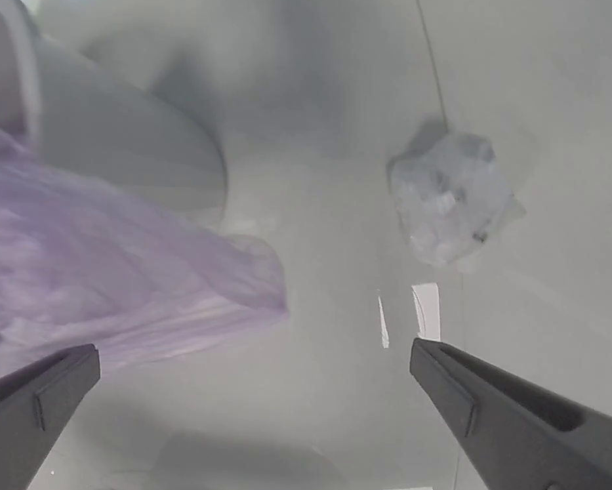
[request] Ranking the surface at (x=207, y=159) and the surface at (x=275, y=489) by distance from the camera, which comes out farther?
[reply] surface at (x=275, y=489)
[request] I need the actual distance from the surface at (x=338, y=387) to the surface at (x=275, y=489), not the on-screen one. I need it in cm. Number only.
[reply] 16.9
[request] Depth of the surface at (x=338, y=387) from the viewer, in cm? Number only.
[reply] 34.3
